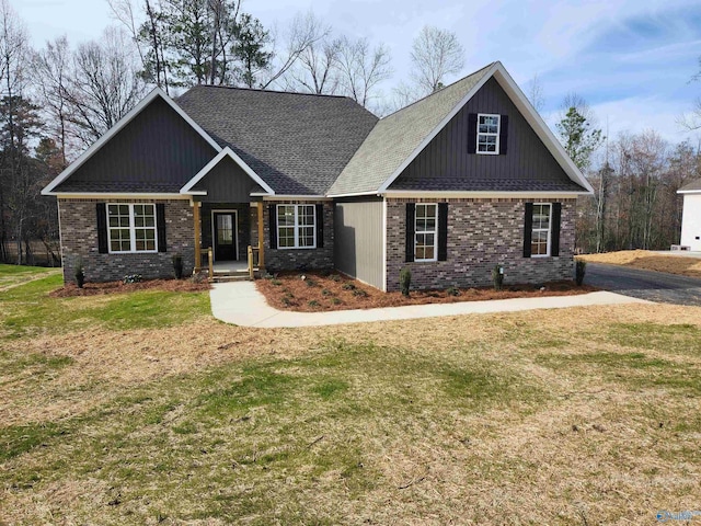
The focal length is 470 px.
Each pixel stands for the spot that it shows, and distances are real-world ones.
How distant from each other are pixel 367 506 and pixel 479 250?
11852 mm

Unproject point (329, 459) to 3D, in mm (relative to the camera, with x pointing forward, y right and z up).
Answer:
(4902, -224, -2061)

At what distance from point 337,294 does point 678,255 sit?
19271 mm

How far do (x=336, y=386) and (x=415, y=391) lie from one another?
1.16m

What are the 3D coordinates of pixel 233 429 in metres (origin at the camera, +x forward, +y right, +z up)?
(5.59, -1.40, -1.99)

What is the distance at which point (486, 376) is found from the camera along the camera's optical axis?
7340mm

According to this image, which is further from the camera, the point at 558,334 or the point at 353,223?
the point at 353,223

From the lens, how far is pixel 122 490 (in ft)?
14.2

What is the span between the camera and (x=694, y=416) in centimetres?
590

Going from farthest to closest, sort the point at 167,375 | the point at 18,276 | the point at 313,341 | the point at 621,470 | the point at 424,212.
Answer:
the point at 18,276 → the point at 424,212 → the point at 313,341 → the point at 167,375 → the point at 621,470

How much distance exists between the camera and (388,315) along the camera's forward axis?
453 inches

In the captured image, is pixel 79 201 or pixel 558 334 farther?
pixel 79 201

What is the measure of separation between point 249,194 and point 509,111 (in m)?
9.13

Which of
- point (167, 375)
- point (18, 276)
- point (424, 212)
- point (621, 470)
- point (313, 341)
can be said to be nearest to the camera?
point (621, 470)

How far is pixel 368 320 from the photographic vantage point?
11.0 meters

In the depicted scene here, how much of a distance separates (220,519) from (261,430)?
1.67m

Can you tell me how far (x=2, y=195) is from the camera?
106 feet

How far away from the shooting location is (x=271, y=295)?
13.7 metres

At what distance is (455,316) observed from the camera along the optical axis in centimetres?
1138

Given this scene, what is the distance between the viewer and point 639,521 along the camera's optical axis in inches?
153

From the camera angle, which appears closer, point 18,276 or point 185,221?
point 185,221

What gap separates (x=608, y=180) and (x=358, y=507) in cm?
4173

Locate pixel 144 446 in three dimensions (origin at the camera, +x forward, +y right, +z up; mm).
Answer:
(5188, -2291, -2035)
